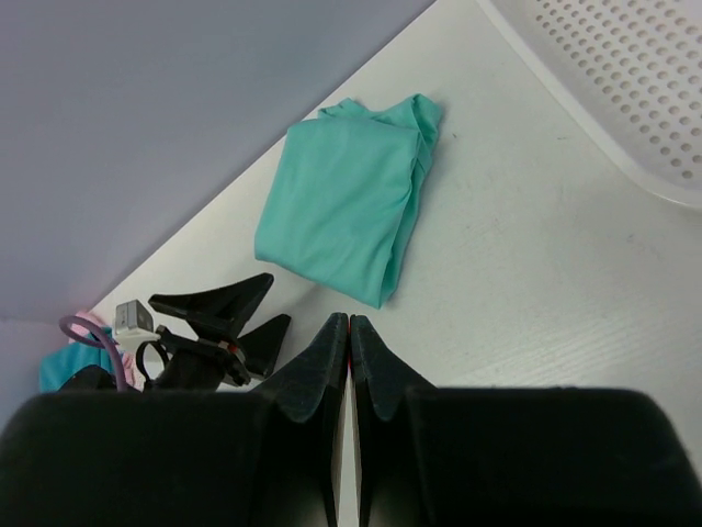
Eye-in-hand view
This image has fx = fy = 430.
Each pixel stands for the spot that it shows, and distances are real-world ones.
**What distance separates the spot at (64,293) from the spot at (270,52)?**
About 63.5 centimeters

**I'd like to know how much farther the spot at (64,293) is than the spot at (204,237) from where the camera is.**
About 13.6 centimeters

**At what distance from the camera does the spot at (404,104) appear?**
About 43.6 centimeters

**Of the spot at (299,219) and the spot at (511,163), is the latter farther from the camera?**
No

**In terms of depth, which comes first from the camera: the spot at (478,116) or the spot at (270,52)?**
The spot at (478,116)

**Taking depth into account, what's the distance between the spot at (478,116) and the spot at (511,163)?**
About 6.4 centimeters

